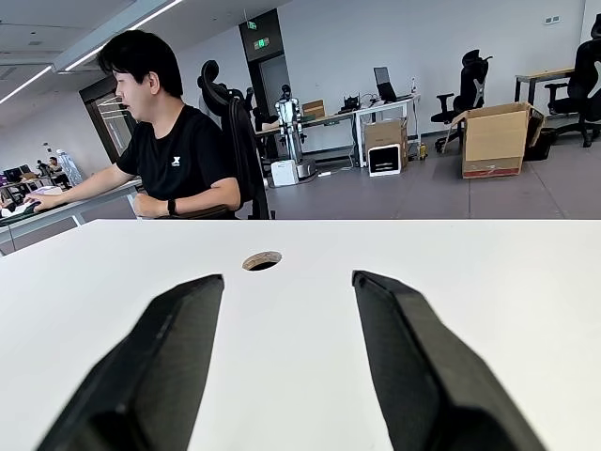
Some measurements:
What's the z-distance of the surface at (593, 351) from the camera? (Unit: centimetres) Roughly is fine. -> 17 cm.
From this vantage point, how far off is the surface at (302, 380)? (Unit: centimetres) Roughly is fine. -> 19 cm.
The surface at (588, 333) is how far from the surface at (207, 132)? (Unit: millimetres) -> 946 mm.
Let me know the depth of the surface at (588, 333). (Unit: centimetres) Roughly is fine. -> 18 cm.
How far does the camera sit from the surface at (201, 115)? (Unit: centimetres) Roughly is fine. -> 91 cm.
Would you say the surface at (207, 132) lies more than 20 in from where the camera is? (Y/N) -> Y.
